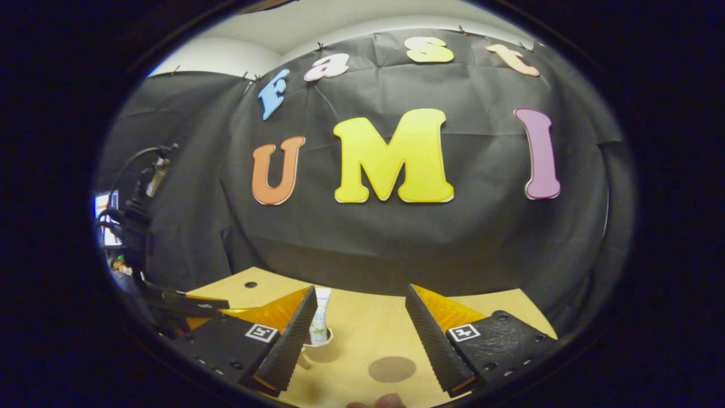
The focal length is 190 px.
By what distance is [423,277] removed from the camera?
1.497 feet

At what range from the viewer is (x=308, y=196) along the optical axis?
572 mm

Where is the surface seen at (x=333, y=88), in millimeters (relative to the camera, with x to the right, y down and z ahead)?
(-116, -528, 547)

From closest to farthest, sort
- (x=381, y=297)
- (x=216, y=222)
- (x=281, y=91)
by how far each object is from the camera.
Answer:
(x=381, y=297) → (x=281, y=91) → (x=216, y=222)

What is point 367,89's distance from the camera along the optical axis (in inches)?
20.01

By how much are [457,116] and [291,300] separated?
1.905 feet

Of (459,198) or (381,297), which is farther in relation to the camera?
(381,297)

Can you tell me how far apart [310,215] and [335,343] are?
1.409 feet

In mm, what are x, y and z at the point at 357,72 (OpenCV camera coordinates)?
(-25, -611, 516)

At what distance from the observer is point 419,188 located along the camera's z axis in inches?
17.86

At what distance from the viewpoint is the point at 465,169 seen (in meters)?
0.405

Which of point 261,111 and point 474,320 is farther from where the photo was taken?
point 261,111

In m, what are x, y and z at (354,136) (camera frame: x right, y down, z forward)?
(-0.028, -0.255, 0.523)

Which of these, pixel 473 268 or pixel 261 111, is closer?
pixel 473 268

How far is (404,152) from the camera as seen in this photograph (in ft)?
1.535

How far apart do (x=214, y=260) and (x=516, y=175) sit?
4.507ft

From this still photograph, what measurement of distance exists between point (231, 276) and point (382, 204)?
665 mm

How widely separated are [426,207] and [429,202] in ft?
0.047

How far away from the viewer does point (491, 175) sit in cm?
37.4

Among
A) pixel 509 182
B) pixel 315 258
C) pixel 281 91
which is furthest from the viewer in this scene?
pixel 281 91

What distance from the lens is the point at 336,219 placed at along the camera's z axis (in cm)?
53.4

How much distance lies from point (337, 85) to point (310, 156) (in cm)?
35.1

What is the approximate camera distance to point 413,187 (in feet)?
1.507
